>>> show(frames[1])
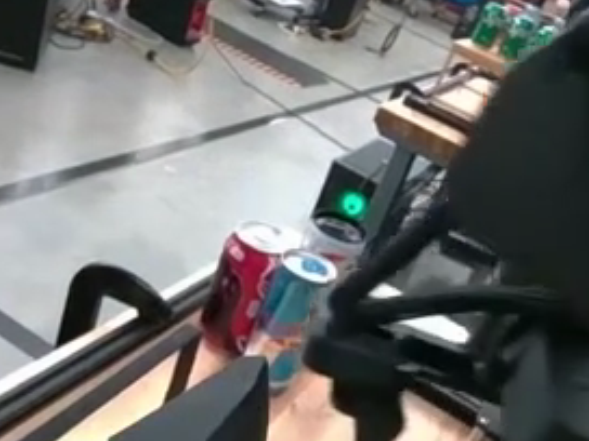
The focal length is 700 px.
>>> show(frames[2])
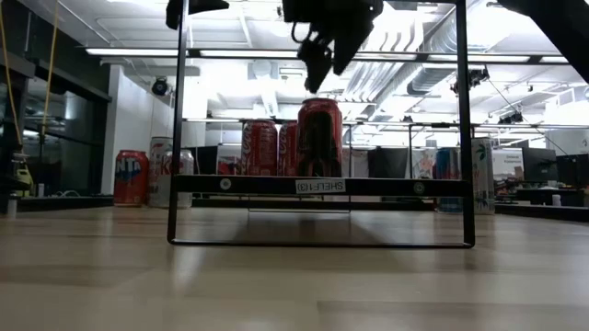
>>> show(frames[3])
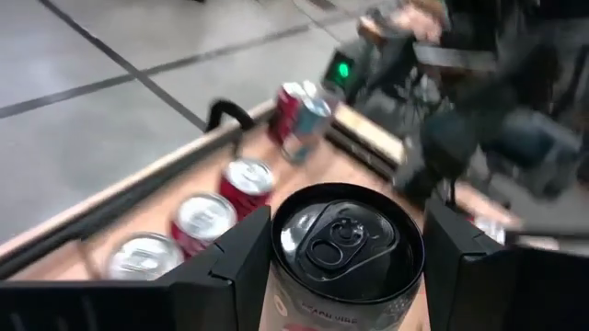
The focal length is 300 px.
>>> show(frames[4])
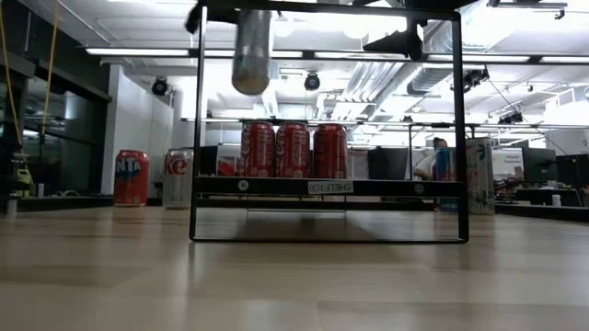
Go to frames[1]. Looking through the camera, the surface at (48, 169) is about 2.88 m away.
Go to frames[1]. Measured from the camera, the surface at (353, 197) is 2.39 m away.
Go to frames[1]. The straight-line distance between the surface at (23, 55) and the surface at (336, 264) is 3.41 m.
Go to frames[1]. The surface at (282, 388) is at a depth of 0.67 m.
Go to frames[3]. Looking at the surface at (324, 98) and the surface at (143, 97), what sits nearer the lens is the surface at (324, 98).
